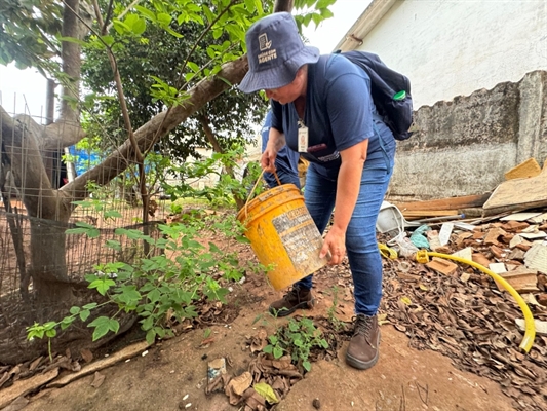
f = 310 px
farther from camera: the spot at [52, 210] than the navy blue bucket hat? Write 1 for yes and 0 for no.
1

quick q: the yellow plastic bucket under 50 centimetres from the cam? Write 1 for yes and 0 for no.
0

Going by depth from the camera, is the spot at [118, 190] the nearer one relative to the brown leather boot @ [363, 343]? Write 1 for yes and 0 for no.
0

